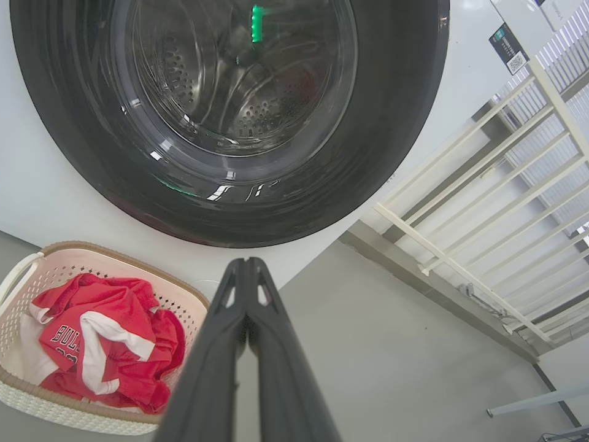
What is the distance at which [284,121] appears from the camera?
447 mm

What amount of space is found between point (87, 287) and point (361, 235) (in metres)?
1.423

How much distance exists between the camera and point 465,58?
0.408 meters

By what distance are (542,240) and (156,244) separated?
2.263 m

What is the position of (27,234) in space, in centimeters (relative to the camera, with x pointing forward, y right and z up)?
(46.5, -47.1, -2.2)

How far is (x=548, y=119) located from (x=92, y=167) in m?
1.941

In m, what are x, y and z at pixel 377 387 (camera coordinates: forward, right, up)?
(0.932, 0.257, -0.520)

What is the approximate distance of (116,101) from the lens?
37.1cm

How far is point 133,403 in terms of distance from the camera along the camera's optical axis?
1.328ft

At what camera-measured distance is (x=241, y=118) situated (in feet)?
1.468

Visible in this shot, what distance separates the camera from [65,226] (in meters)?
0.466

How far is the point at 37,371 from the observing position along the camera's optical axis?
35.0 cm

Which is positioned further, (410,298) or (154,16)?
(410,298)

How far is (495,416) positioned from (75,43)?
1908mm

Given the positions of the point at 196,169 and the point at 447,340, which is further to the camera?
the point at 447,340

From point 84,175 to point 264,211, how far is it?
0.259m

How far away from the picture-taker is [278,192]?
45.1 cm

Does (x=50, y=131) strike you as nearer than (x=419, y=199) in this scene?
Yes

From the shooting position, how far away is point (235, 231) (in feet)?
1.505

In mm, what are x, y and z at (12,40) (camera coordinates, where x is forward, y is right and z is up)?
(311, -332, 217)

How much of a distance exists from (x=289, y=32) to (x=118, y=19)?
0.208m
